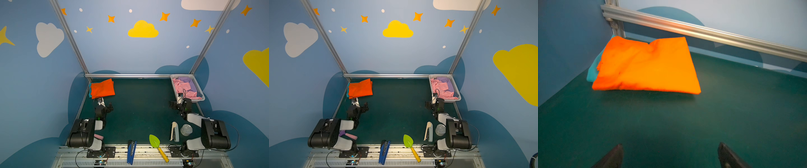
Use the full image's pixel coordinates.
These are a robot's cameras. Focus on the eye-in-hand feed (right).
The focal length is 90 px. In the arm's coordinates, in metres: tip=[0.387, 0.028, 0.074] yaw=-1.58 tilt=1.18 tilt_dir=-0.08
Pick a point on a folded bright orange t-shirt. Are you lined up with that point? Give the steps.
Folded bright orange t-shirt: at (647, 67)
Spot straight below the gripper: (663, 154)
Offset right in the image ≈ -0.044 m
Offset up in the image ≈ 0.140 m
Image right, in the arm's axes = (cos(yaw), sin(yaw)) = (cos(-1.58), sin(-1.58)) = (-0.009, -1.000)
Image up, in the arm's axes = (-sin(yaw), cos(yaw)) = (1.000, -0.009)
Move = offset right × image right + offset up × image up = -0.044 × (-0.009, -1.000) + 0.140 × (1.000, -0.009) = (0.140, 0.043) m
New position = tip + move = (0.387, 0.028) + (0.140, 0.043) = (0.527, 0.071) m
Length of the move = √(0.140² + 0.043²) = 0.146 m
Lined up (within 0.02 m)? 0.146 ≥ 0.02, so no
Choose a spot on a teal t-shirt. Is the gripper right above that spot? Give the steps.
Teal t-shirt: at (594, 69)
Spot straight below the gripper: (663, 154)
Offset right in the image ≈ -0.159 m
Offset up in the image ≈ 0.142 m
Image right, in the arm's axes = (cos(yaw), sin(yaw)) = (cos(-1.58), sin(-1.58)) = (-0.009, -1.000)
Image up, in the arm's axes = (-sin(yaw), cos(yaw)) = (1.000, -0.009)
Move = offset right × image right + offset up × image up = -0.159 × (-0.009, -1.000) + 0.142 × (1.000, -0.009) = (0.143, 0.158) m
New position = tip + move = (0.387, 0.028) + (0.143, 0.158) = (0.530, 0.186) m
Length of the move = √(0.143² + 0.158²) = 0.213 m
Lined up (within 0.02 m)? 0.213 ≥ 0.02, so no
